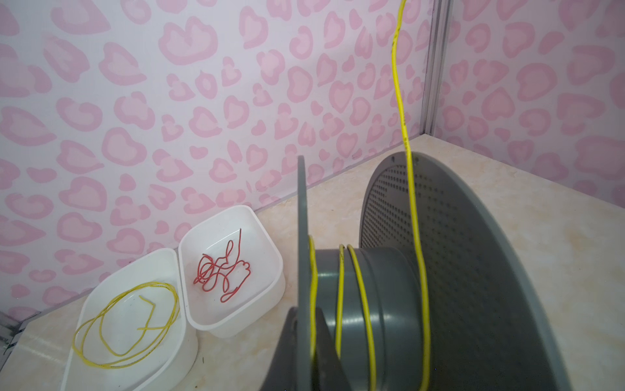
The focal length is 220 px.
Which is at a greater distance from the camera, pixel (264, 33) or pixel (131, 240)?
pixel (131, 240)

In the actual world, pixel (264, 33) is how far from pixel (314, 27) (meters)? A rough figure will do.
0.11

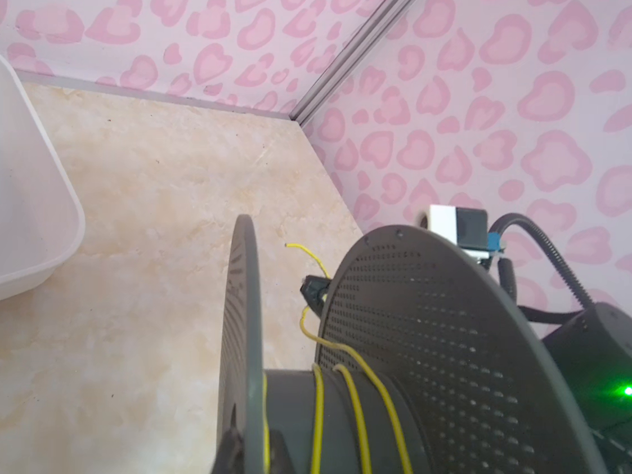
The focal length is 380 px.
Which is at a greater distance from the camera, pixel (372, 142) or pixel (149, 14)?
pixel (372, 142)

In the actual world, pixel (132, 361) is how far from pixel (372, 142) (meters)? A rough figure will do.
0.64

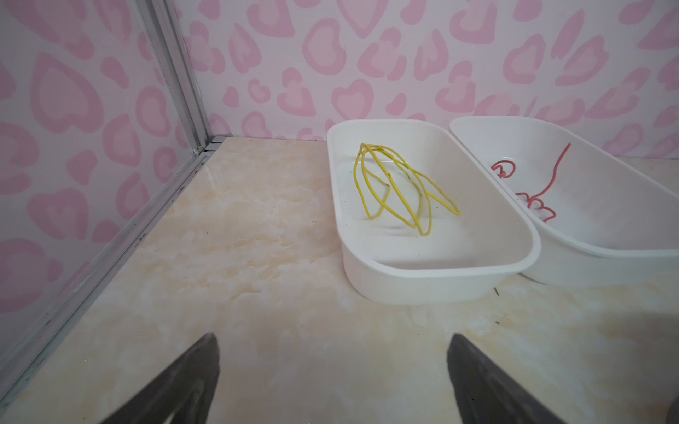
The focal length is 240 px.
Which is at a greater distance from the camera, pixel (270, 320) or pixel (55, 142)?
pixel (55, 142)

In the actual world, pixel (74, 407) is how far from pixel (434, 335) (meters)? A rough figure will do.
0.26

